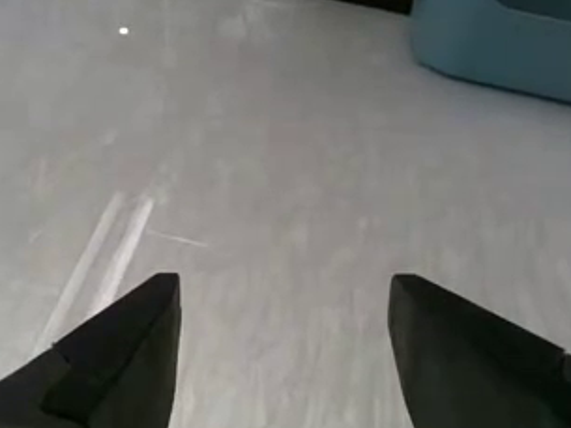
> ok so the point at (401, 139) and the point at (448, 73), which one is further away from the camera in this shot
point at (448, 73)
> How much distance separates the camera from the point at (143, 417) in inches? Round it. Digits only.
3
> I need to know which is nearer the camera, the point at (264, 223) or the point at (377, 4).
point at (264, 223)
> Give the depth of the point at (60, 253) relative to the camera. I need it in inches. Round it. Digits only.
12
> What's the distance from my viewpoint to the point at (416, 352) in inches? Round it. Digits only.
4
